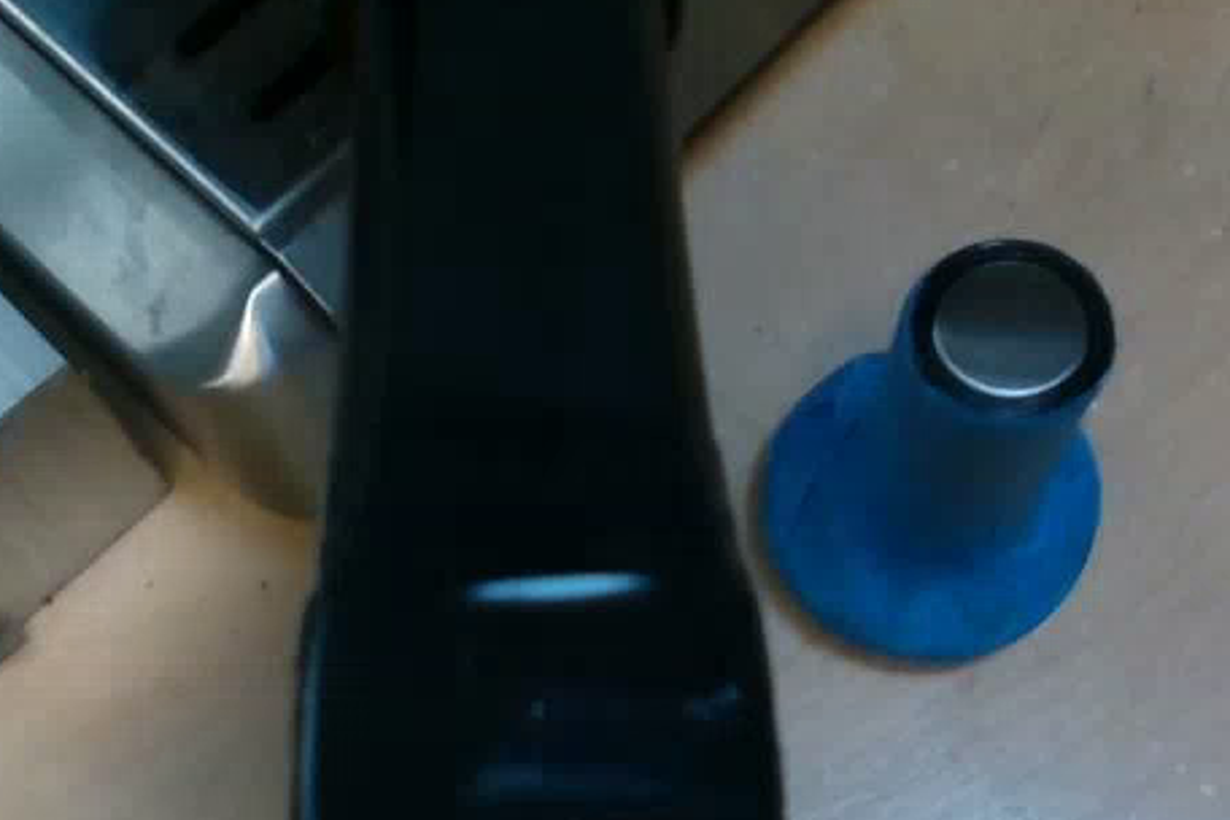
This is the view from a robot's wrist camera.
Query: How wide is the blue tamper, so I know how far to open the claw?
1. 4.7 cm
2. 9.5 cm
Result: 1
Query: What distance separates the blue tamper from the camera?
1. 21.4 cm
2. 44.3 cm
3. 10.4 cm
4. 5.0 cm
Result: 1
